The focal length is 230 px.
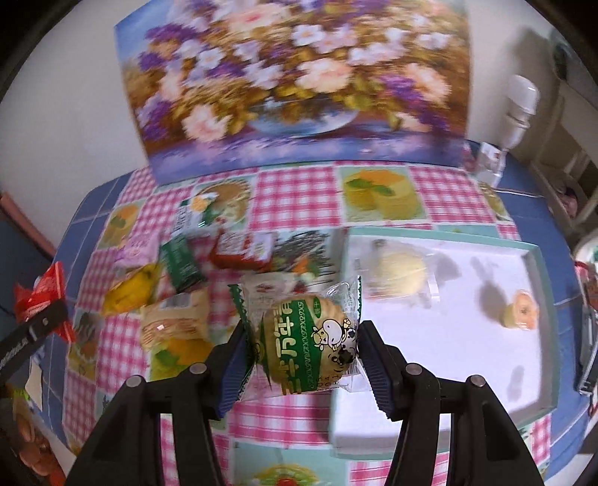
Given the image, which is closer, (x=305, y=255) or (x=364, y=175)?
(x=305, y=255)

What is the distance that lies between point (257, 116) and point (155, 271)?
283 mm

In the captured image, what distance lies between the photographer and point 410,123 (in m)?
0.287

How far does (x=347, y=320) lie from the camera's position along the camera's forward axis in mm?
106

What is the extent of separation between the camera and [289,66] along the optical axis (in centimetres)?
24.2

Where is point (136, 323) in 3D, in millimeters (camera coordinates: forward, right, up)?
(257, -238, -85)

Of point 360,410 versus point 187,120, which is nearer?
point 360,410

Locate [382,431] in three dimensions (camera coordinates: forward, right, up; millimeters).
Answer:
(168, 77, -162)

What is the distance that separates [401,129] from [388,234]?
19.8 cm

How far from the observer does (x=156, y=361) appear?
22.9 centimetres

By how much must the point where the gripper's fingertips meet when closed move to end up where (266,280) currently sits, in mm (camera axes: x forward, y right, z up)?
(118, -41, 18)

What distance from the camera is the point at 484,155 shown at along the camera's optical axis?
287 millimetres

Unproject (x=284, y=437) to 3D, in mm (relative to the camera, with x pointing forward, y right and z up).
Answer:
(179, -18, -172)

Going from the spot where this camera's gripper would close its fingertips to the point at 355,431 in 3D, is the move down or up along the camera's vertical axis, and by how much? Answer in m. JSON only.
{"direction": "down", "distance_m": 0.124}

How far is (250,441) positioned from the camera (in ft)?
0.588

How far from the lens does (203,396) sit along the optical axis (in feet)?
0.207

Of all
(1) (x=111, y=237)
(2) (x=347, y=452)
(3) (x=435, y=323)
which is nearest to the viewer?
(2) (x=347, y=452)

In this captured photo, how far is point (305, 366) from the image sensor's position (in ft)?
0.316

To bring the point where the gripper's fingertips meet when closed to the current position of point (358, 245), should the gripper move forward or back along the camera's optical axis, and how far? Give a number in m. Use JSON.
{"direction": "forward", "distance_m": 0.107}

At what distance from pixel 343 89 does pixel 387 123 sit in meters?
0.088

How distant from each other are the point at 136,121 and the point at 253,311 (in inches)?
17.88

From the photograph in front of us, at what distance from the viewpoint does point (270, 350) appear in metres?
0.098

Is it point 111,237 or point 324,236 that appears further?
point 111,237

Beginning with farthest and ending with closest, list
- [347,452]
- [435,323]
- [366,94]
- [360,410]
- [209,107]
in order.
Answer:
1. [209,107]
2. [366,94]
3. [435,323]
4. [360,410]
5. [347,452]

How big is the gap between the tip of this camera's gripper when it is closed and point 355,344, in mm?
35

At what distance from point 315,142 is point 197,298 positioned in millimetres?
288

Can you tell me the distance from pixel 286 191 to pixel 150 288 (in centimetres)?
24.3
